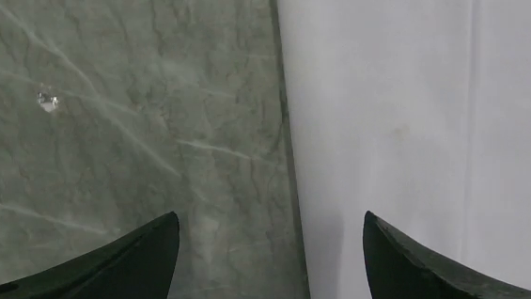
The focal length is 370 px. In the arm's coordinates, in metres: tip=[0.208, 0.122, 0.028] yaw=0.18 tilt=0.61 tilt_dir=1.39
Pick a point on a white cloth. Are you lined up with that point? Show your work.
White cloth: pixel (429, 61)
Spot straight below the gripper: (259, 204)
Gap right in the image ≈ 0.079 m
Gap up in the image ≈ 0.062 m
Image right, in the arm's axes = (cos(yaw), sin(yaw)) = (cos(0.18), sin(0.18)) = (0.984, 0.179)
Image up, in the arm's axes = (-sin(yaw), cos(yaw)) = (-0.179, 0.984)
Move = gap right * image right + gap up * image up = 0.079 * (0.984, 0.179) + 0.062 * (-0.179, 0.984) = (0.067, 0.075) m
Target = tip + move = (0.208, 0.122) + (0.067, 0.075) = (0.275, 0.197) m
Distance to move = sqrt(0.067^2 + 0.075^2) = 0.101 m
Lined up (within 0.02 m)? 0.101 >= 0.02, so no
